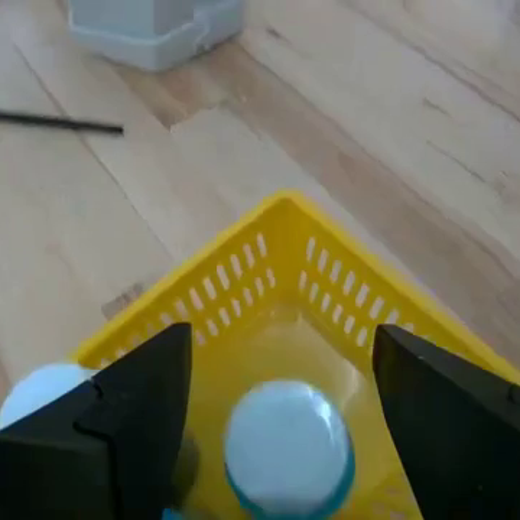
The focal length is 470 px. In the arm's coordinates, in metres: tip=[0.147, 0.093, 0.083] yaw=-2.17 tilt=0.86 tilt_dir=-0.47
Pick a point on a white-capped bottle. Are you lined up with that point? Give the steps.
White-capped bottle: pixel (282, 442)
Where the gripper would land if lowered vertically: (299, 419)
Offset right in the image ≈ -0.002 m
Offset up in the image ≈ -0.022 m
Image right, in the arm's axes = (cos(yaw), sin(yaw)) = (cos(-2.17), sin(-2.17)) = (-0.564, -0.826)
Image up, in the arm's axes = (-sin(yaw), cos(yaw)) = (0.826, -0.564)
Move = offset right · image right + offset up · image up = -0.002 · (-0.564, -0.826) + (-0.022) · (0.826, -0.564) = (-0.017, 0.014) m
Goal = tip + move = (0.147, 0.093) + (-0.017, 0.014) = (0.130, 0.107) m
Length of the move = √((-0.017)² + 0.014²) = 0.022 m
Lined up (within 0.02 m)? 0.022 ≥ 0.02, so no
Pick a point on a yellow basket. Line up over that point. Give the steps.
Yellow basket: pixel (254, 267)
Where the gripper would land if lowered vertically: (299, 419)
Offset right in the image ≈ -0.015 m
Offset up in the image ≈ 0.056 m
Image right, in the arm's axes = (cos(yaw), sin(yaw)) = (cos(-2.17), sin(-2.17)) = (-0.564, -0.826)
Image up, in the arm's axes = (-sin(yaw), cos(yaw)) = (0.826, -0.564)
Move = offset right · image right + offset up · image up = -0.015 · (-0.564, -0.826) + 0.056 · (0.826, -0.564) = (0.055, -0.019) m
Goal = tip + move = (0.147, 0.093) + (0.055, -0.019) = (0.202, 0.074) m
Length of the move = √(0.055² + (-0.019)²) = 0.058 m
Lined up to begin with (within 0.02 m)? 0.058 ≥ 0.02, so no
